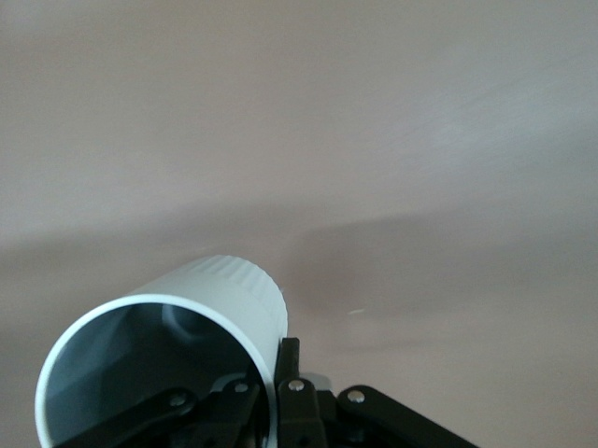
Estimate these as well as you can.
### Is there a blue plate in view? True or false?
False.

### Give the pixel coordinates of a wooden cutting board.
No wooden cutting board visible.

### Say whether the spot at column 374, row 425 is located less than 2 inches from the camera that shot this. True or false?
False.

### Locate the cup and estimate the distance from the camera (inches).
column 168, row 355, 7.8 inches

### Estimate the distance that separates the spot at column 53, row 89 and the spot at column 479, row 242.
15.2 inches.

